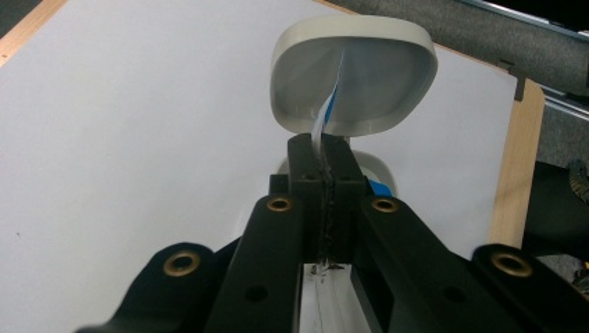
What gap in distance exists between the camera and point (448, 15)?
1.226 metres

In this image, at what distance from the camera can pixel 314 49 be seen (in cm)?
12.2

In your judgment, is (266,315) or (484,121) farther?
(484,121)

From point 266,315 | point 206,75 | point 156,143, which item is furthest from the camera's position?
point 206,75

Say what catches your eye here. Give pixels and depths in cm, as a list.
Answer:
- white bowl [354, 31]: 11.2 cm

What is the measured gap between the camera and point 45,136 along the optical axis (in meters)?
0.282

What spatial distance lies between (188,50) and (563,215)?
430 millimetres

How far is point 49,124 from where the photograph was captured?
0.287 meters

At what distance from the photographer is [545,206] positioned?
0.312m

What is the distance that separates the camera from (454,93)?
0.328 m

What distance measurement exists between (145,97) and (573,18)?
153.7 centimetres

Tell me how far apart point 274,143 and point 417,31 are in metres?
0.192

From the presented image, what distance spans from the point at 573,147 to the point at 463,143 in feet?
3.608

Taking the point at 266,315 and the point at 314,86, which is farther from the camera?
the point at 314,86

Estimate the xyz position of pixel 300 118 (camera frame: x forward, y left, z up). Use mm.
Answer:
(169, -3, 27)

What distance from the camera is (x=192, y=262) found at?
6.3cm

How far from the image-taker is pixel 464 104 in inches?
12.78

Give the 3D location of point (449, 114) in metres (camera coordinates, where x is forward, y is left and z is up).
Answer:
(0.319, -0.164, 0.056)
